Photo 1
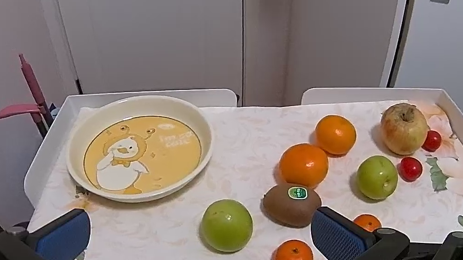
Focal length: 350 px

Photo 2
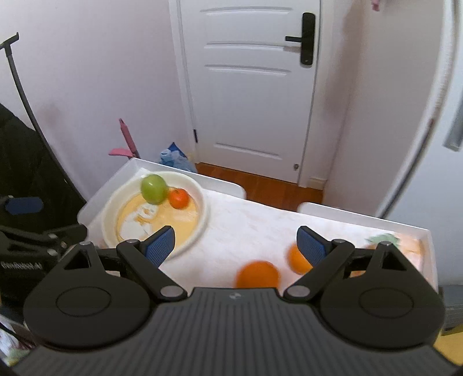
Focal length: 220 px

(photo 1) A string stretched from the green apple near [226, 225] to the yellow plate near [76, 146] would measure two hundred forty-five millimetres.
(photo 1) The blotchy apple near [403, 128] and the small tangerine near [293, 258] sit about two hundred forty-eight millimetres from each other.
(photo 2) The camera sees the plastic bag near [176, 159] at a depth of one thousand forty-six millimetres.
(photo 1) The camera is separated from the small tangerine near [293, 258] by three hundred seventeen millimetres.
